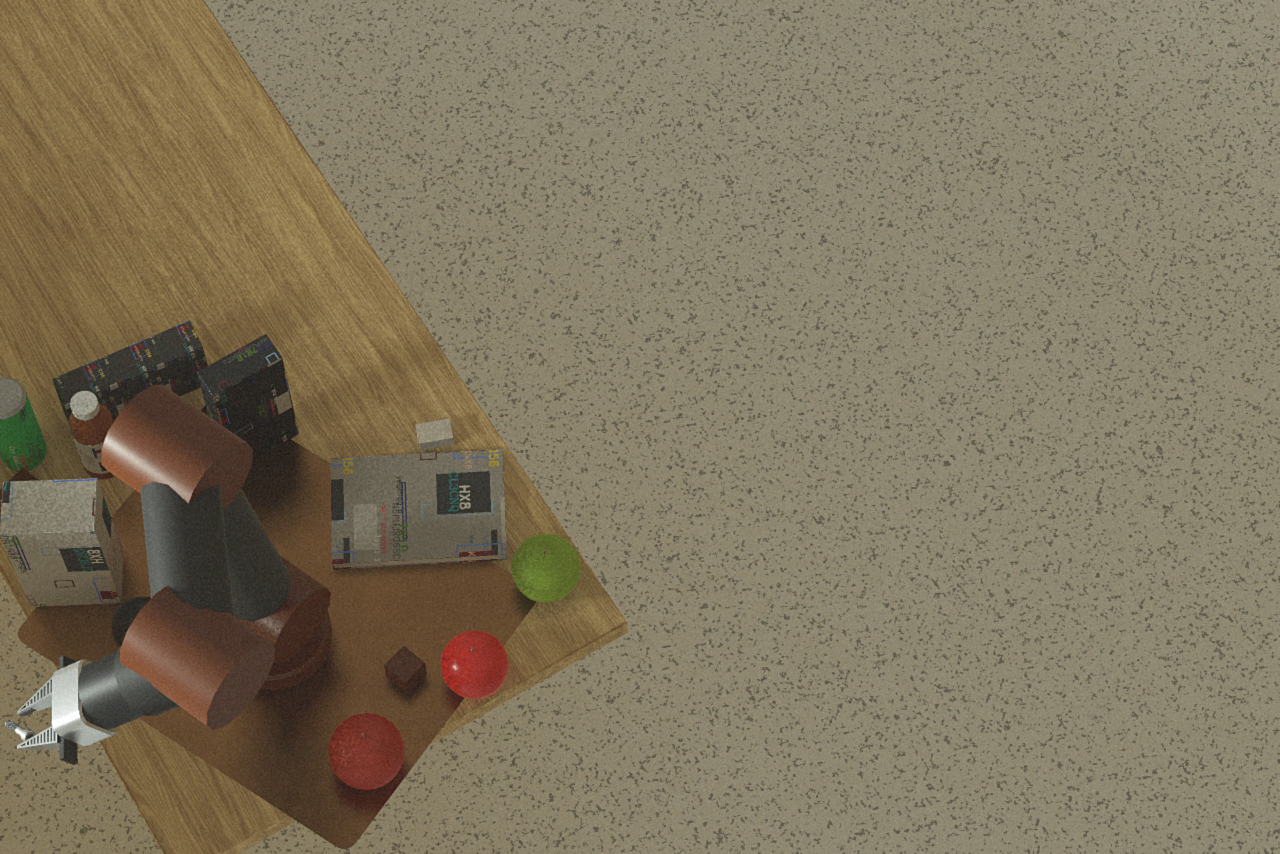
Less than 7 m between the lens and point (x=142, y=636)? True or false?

True.

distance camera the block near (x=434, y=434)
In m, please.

Around 3.42 m.

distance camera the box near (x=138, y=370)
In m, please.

Around 3.38 m.

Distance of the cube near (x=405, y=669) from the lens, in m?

Around 3.27 m.

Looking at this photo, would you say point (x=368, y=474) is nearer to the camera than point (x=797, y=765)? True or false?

True.

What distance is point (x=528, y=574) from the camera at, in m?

Around 3.29 m.

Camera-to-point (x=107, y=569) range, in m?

Around 3.26 m.

